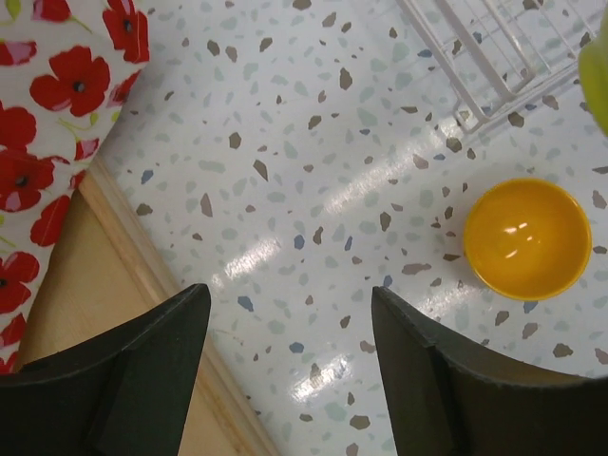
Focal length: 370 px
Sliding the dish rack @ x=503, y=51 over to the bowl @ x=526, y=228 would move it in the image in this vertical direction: down.
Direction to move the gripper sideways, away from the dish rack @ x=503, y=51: left.
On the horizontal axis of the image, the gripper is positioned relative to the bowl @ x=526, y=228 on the left.
